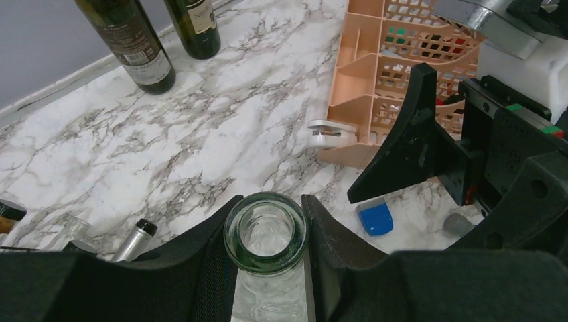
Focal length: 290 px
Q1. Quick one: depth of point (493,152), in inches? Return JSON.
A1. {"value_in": 6.5}

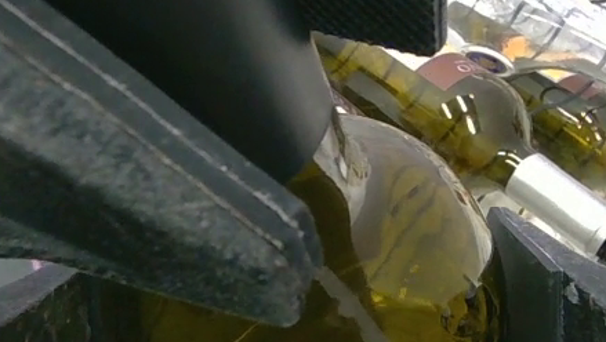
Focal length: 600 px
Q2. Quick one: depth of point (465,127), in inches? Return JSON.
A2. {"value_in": 12.7}

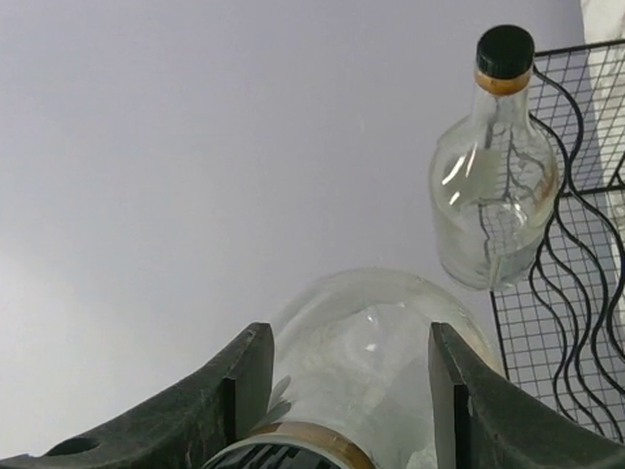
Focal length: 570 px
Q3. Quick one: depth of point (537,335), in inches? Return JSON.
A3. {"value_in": 24.6}

